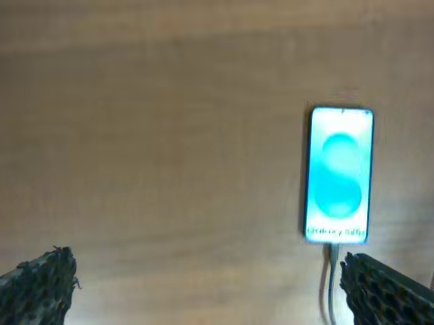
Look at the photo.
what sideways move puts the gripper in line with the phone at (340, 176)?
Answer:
151 millimeters right.
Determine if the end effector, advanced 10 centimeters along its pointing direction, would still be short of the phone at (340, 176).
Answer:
Yep.
